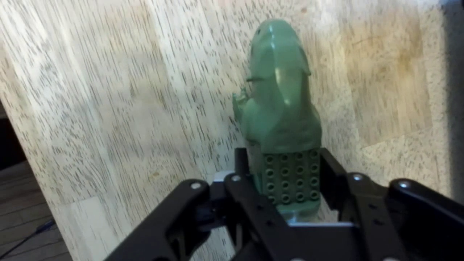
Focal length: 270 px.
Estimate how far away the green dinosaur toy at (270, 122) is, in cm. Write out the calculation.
Physical span ≈ 4.1 cm
Edges: (240, 129), (317, 113)
Apparent span = √((317 − 240)² + (129 − 113)²) = 79 px
Distance = focal length × physical span / apparent span = 270 × 4.1 / 79 = 14.0 cm
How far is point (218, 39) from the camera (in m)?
0.180
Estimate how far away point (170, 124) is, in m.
0.184
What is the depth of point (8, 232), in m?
1.011
